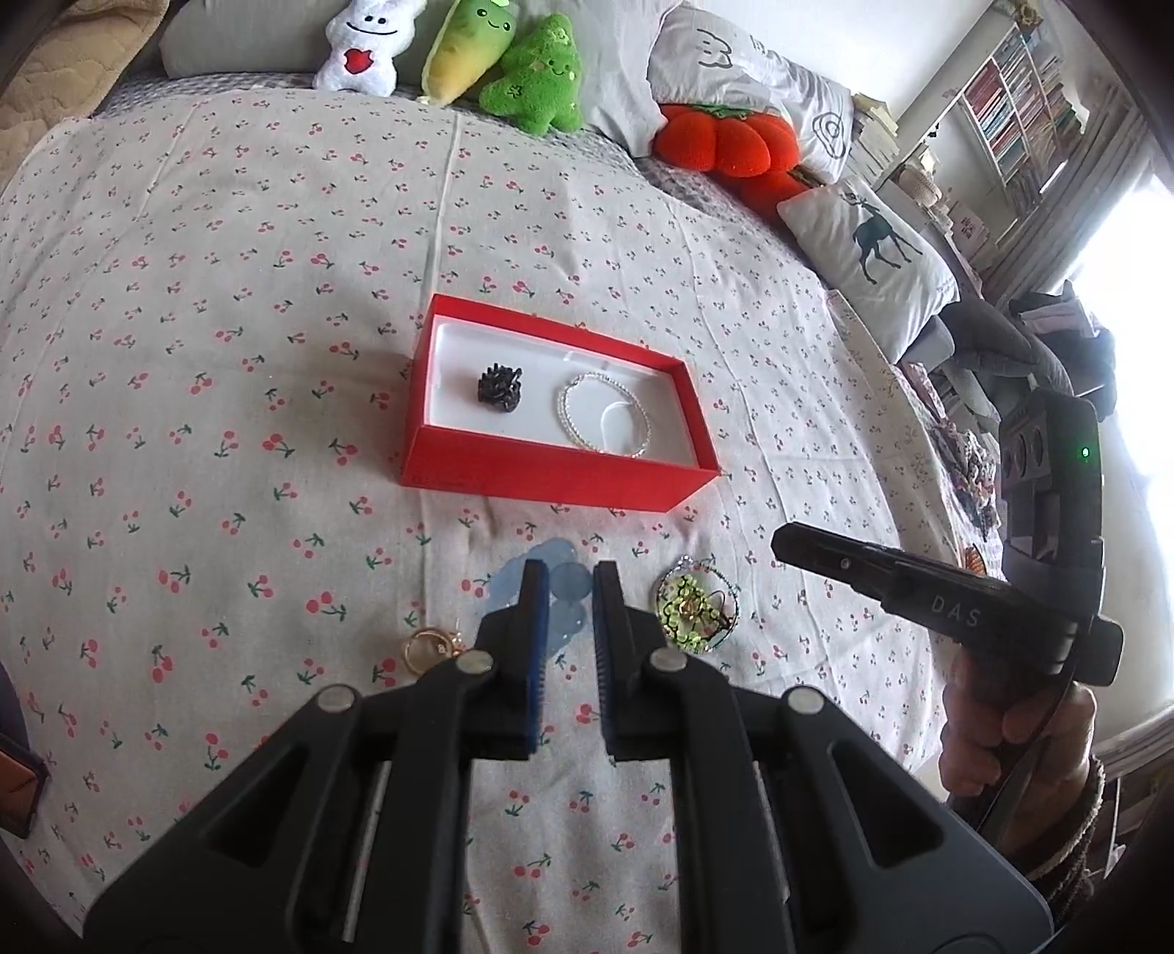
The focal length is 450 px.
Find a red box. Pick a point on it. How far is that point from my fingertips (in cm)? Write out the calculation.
Where the fingertips would meet: pixel (566, 580), depth ~ 13.1 cm
Red box: pixel (556, 478), depth ~ 24.2 cm
Forward = object depth - fingertip depth = 24.2 - 13.1 = 11.1 cm
Right of the fingertips ~ -0.6 cm
Down from the fingertips ~ -2.6 cm
Straight-line distance = sqrt(forward**2 + right**2 + down**2) = sqrt(11.1**2 + (-0.6)**2 + (-2.6)**2) = 11.4 cm
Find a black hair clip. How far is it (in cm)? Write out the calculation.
Position in the image: (499, 386)
Edge pixels: (477, 382), (520, 392)
Apparent size = sqrt((520 - 477)**2 + (392 - 382)**2) = 44 px
Physical size ~ 2.3 cm
Depth = focal length * physical size / apparent size = 450 * 2.3 / 44 = 23.5 cm
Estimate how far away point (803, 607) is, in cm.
31.8
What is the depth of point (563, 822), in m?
0.165
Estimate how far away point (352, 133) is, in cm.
31.1
